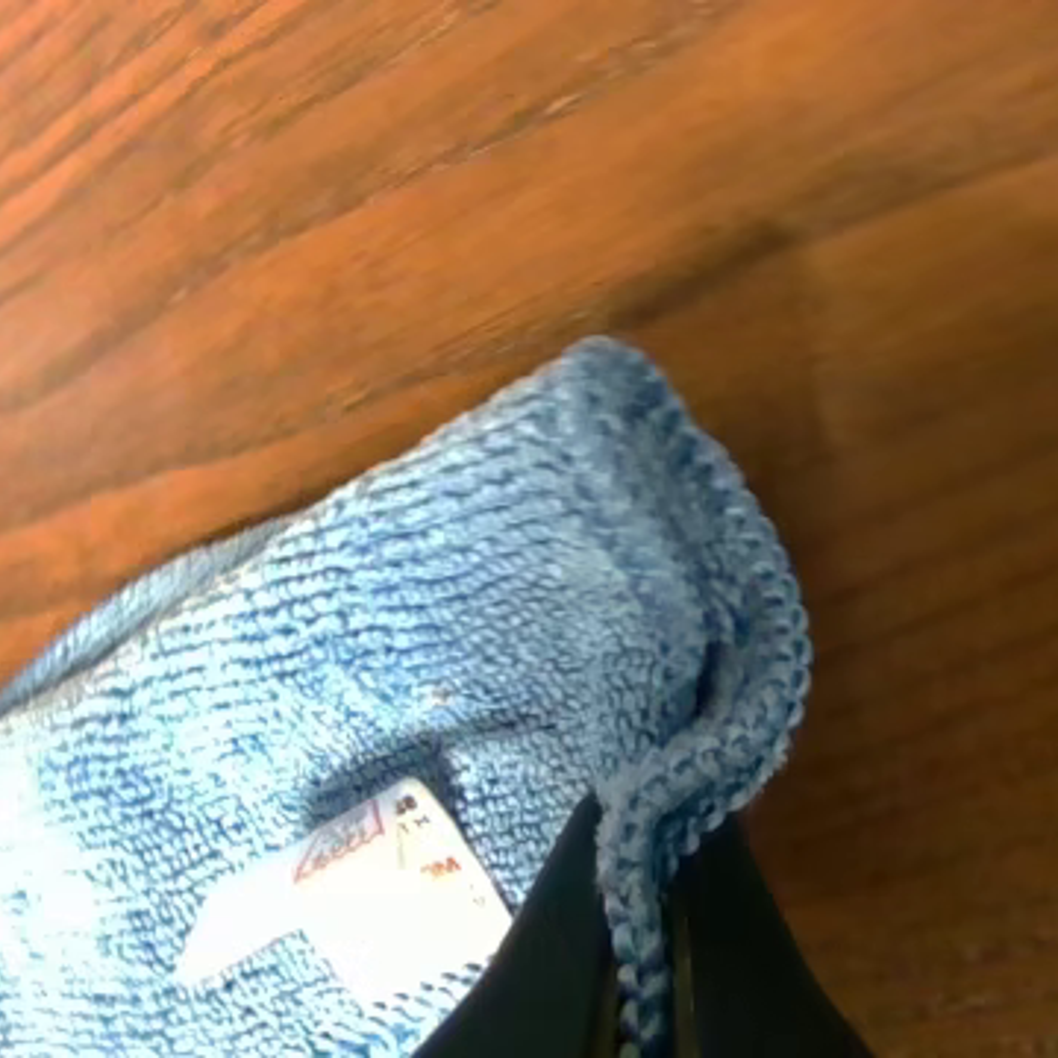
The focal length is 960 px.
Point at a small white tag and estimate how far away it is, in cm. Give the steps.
Location: (383, 891)
Endpoints: (288, 847), (373, 998)
Size in pixels = sqrt((373 - 288)**2 + (998 - 847)**2) = 173 px
True size ~ 2.2 cm
Depth = focal length * true size / size in pixels = 960 * 2.2 / 173 = 12.2 cm
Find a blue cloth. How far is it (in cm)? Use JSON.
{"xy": [509, 630], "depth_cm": 10.8}
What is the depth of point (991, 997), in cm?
8.6
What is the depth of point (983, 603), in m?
0.087
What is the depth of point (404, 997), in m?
0.117
